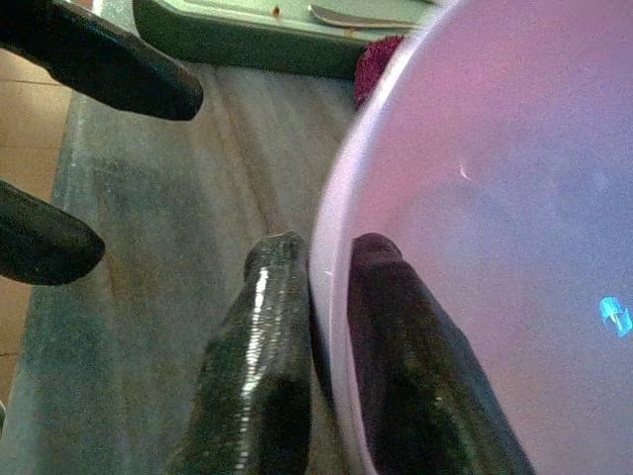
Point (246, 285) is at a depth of 72mm.
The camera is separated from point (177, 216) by 142mm.
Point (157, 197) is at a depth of 146mm.
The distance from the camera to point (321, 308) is 70mm.
